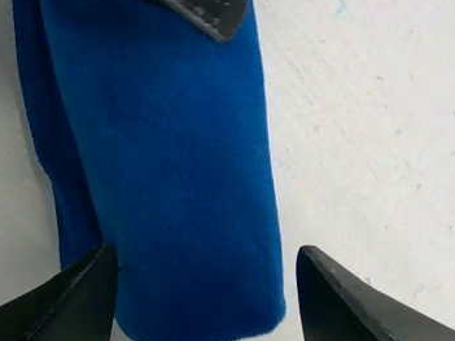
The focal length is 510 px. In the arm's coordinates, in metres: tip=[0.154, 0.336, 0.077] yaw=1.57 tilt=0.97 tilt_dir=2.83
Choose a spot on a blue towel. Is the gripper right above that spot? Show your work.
Blue towel: pixel (147, 117)
Spot straight below the gripper: (205, 258)
Offset right in the picture ≈ -0.017 m
Offset up in the picture ≈ 0.041 m
Picture right, in the arm's axes = (cos(yaw), sin(yaw)) = (cos(1.57), sin(1.57)) = (0.001, 1.000)
Picture up, in the arm's axes = (-sin(yaw), cos(yaw)) = (-1.000, 0.001)
Move = offset right · picture right + offset up · picture up = -0.017 · (0.001, 1.000) + 0.041 · (-1.000, 0.001) = (-0.041, -0.017) m
Target = tip + move = (0.154, 0.336) + (-0.041, -0.017) = (0.113, 0.319) m
Length of the move = √((-0.041)² + (-0.017)²) = 0.044 m
Lined up (within 0.02 m)? 0.044 ≥ 0.02, so no
